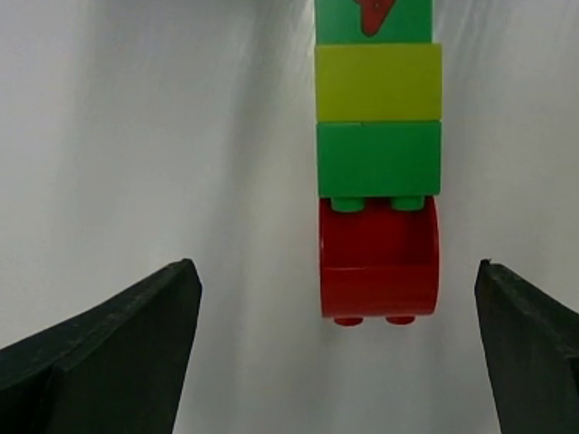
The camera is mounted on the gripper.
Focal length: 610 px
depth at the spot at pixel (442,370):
22.6 cm
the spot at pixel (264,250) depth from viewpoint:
22.1 cm
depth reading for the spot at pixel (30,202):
22.4 cm
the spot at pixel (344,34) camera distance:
16.0 cm
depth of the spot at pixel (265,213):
21.9 cm
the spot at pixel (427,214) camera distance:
15.6 cm
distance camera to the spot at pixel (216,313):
22.8 cm
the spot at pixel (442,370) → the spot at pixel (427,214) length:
9.4 cm
